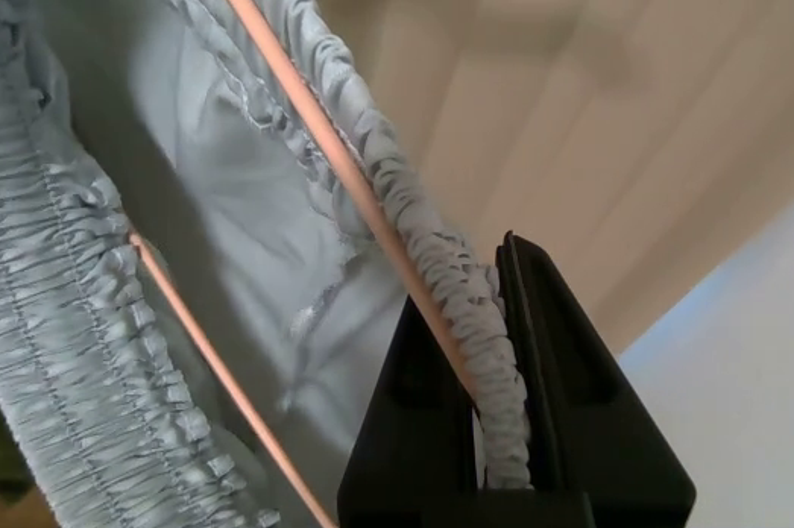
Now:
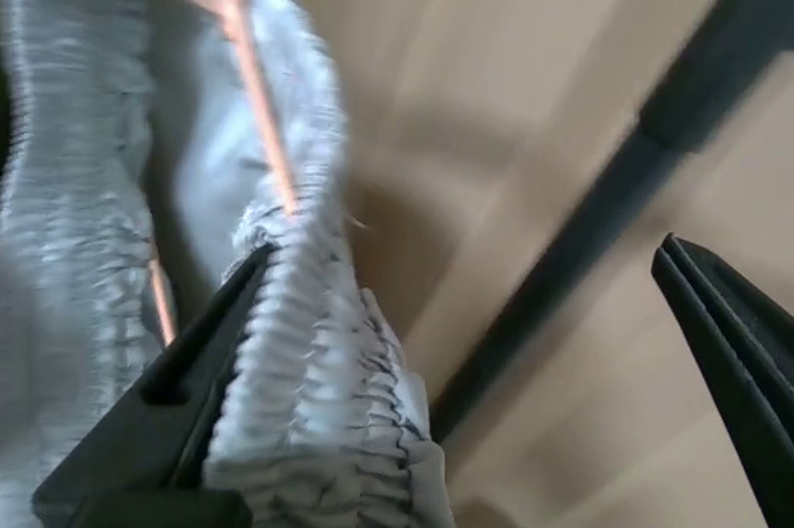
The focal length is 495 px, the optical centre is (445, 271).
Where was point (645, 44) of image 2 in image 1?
out of view
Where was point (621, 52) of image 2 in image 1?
out of view
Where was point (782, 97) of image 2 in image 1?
out of view
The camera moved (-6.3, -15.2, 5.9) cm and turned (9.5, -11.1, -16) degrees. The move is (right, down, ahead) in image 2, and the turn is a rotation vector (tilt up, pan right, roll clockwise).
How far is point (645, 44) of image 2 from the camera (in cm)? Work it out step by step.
In image 1: out of view, so can't triangulate
Depth ≈ 31.0 cm
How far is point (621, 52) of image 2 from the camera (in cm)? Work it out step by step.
In image 1: out of view, so can't triangulate
Depth ≈ 31.7 cm
